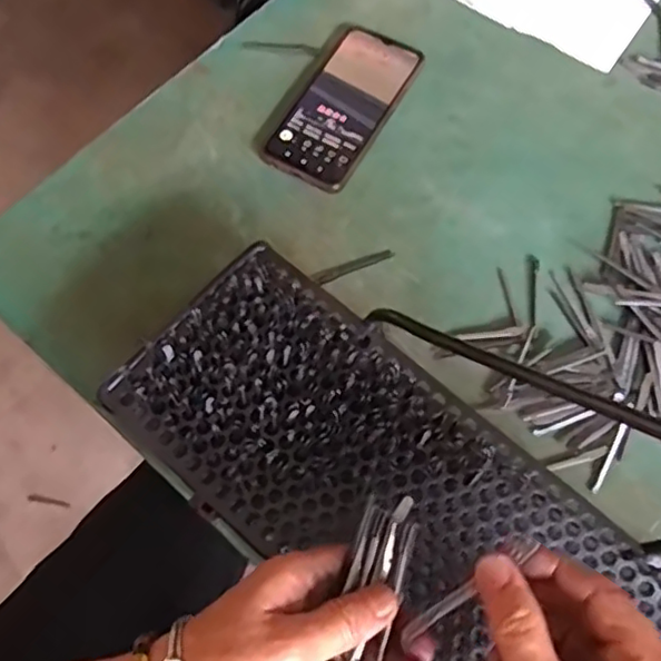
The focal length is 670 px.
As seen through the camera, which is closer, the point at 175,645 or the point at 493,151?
the point at 175,645

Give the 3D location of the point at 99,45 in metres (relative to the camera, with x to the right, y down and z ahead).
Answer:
(-0.472, -0.584, 1.369)

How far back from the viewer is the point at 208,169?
54.4cm

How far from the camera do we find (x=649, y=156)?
1.824 feet

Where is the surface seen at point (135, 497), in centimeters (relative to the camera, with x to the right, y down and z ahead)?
(-16.0, 13.7, 54.8)

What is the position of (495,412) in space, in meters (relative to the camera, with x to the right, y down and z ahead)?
(0.115, 0.057, 0.468)

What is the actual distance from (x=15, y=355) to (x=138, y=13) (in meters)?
0.828

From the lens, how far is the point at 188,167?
1.790 feet

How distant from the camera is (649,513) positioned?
43.2 centimetres

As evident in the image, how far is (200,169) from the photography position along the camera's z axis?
544 mm

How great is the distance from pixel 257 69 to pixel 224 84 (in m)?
0.033

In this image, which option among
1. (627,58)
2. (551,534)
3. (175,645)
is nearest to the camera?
(175,645)

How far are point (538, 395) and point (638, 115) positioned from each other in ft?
0.921

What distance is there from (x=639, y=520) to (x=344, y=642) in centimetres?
23.7

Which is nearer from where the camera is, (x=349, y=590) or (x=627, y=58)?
(x=349, y=590)

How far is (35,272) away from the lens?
51.6 cm

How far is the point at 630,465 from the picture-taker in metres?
0.454

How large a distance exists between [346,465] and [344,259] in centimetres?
18.6

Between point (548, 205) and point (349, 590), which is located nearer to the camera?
point (349, 590)

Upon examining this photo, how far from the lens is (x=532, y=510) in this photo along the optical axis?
376 mm

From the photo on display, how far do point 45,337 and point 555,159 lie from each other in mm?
428

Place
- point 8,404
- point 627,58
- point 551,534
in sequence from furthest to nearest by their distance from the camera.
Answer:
point 8,404 → point 627,58 → point 551,534

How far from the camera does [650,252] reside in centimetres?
51.4
